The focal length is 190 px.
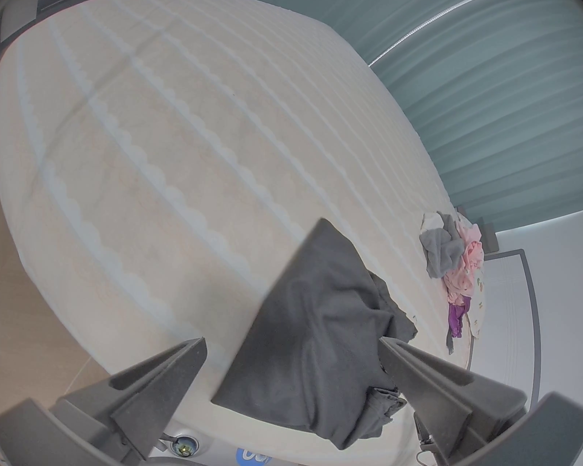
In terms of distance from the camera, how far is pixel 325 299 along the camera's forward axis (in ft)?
0.631

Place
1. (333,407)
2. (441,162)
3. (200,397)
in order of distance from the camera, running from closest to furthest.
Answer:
(200,397), (333,407), (441,162)

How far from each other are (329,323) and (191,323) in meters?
0.138

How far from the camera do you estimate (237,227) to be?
18.3 cm

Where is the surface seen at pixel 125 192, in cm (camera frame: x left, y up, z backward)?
(14.3, 3.8, -13.0)

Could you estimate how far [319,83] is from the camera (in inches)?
14.82

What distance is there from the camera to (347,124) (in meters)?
0.381

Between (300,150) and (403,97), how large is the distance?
139.9 cm

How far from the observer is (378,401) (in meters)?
0.184

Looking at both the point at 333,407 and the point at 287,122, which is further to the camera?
the point at 287,122

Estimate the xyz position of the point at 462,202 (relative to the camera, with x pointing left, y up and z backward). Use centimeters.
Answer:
(-143.2, 29.2, -125.1)

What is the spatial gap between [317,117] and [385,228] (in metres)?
0.246

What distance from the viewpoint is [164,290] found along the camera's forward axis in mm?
131

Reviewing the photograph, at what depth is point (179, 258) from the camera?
0.476ft

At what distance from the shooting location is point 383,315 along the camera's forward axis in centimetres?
24.6

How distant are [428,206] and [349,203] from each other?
50.2cm

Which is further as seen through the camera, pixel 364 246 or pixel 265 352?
pixel 364 246

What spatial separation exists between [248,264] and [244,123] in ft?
0.585

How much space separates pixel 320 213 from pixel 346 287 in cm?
10.3

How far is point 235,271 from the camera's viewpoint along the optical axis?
17.0cm

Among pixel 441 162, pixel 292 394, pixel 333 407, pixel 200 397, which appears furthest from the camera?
pixel 441 162

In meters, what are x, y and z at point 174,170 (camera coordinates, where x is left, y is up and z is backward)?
(0.111, 0.062, -0.161)

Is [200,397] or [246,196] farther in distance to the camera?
[246,196]
